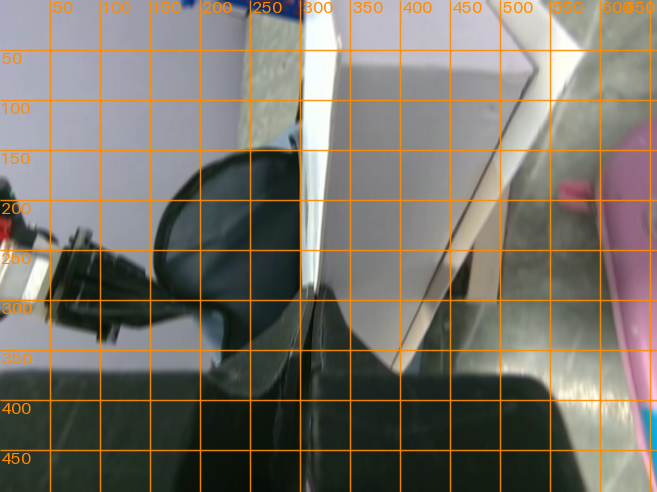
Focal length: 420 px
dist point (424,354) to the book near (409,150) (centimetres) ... 31.8
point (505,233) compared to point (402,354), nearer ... point (402,354)
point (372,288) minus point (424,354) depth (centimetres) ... -23.6
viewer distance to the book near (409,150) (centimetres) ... 9.9
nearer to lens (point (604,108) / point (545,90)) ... point (545,90)
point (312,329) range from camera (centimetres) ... 10.5
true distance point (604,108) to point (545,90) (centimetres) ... 23.4
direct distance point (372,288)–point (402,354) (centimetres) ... 6.2
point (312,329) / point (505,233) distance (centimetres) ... 26.1
